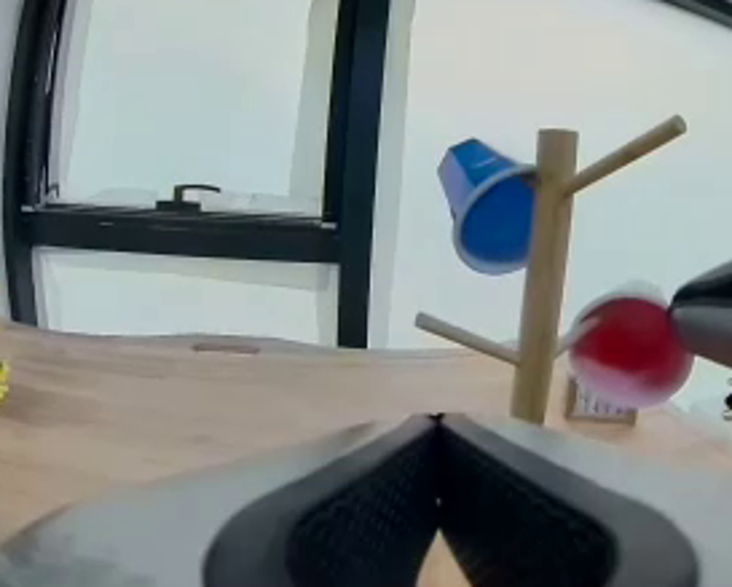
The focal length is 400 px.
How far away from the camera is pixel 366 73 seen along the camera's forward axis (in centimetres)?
83.0

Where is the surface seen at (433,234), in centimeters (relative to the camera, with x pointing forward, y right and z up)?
(105.2, 17.7, 15.4)

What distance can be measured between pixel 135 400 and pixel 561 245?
0.57 meters

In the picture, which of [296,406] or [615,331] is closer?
[615,331]

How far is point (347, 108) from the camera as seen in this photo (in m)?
0.85

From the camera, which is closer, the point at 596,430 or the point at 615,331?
the point at 615,331

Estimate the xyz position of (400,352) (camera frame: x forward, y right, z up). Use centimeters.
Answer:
(74.4, 6.2, -10.8)

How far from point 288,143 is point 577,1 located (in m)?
0.93

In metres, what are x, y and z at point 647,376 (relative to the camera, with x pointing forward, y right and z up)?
(0.195, 0.153, -0.052)

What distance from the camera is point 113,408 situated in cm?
50.7

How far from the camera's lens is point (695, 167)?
102.3cm

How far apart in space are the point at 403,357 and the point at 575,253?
68.4 centimetres

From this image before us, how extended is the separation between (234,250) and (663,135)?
962 millimetres

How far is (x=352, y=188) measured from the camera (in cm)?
90.7

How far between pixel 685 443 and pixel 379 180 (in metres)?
0.83

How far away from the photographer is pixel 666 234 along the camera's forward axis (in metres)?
1.08

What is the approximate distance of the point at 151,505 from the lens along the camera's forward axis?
0.07 metres

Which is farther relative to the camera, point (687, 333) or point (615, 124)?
point (615, 124)

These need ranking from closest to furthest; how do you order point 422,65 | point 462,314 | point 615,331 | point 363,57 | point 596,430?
point 615,331 < point 596,430 < point 363,57 < point 422,65 < point 462,314

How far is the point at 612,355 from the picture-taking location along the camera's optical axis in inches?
8.03

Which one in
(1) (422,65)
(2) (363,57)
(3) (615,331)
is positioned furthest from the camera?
(1) (422,65)

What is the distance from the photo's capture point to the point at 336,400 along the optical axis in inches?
22.88

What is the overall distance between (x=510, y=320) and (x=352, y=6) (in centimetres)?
93.7
